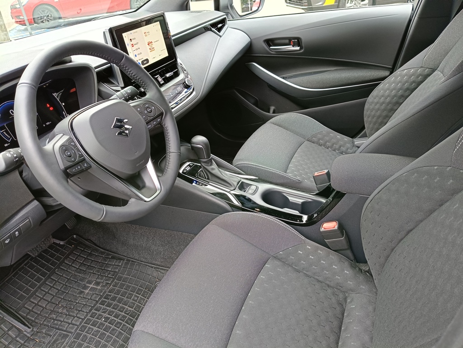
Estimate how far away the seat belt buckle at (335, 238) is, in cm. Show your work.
Edge pixels: (331, 221), (352, 261)
True size ≈ 11.9 cm
Apparent size = √((352 - 331)² + (261 - 221)²) = 45 px
Focal length ≈ 350 px
Depth = focal length × true size / apparent size = 350 × 11.9 / 45 = 92.6 cm
